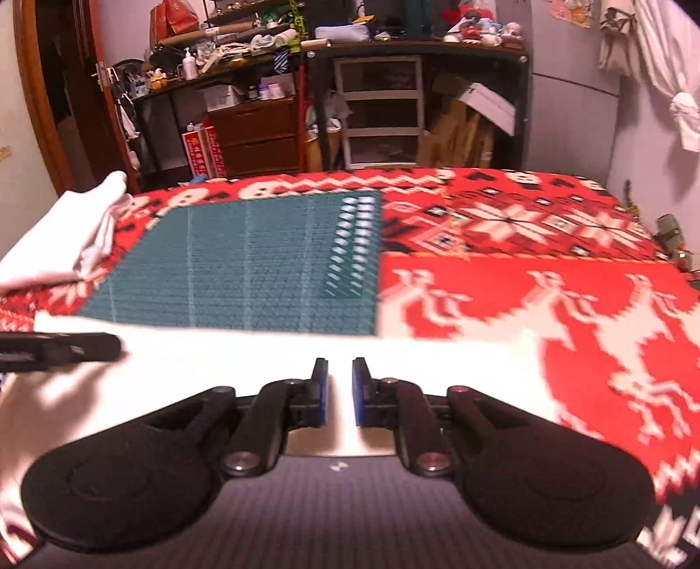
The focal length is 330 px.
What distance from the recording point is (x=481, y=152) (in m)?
1.319

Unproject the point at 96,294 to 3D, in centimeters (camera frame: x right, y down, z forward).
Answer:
(-26.3, 0.8, 27.7)

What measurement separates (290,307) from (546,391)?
7.13 inches

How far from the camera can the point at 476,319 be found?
205 mm

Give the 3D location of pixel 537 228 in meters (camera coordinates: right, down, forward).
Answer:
(0.202, -0.060, 0.281)

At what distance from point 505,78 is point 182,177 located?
2081mm

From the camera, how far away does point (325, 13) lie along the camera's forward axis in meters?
1.050

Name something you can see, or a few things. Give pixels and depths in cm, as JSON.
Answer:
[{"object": "green cutting mat", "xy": [245, 272], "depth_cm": 27.4}, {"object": "red patterned blanket", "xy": [525, 263], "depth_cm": 24.3}]

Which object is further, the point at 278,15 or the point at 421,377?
the point at 278,15

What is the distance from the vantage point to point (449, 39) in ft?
3.345

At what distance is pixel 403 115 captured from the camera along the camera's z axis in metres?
1.533

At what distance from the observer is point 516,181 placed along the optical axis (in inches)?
14.51

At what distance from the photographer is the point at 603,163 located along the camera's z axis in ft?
3.607

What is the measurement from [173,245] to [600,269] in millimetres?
440

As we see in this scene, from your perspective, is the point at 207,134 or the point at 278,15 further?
the point at 207,134

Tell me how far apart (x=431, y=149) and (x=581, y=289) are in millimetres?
1484

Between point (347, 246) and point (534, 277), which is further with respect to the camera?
point (347, 246)

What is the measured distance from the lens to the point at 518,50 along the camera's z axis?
93.0cm
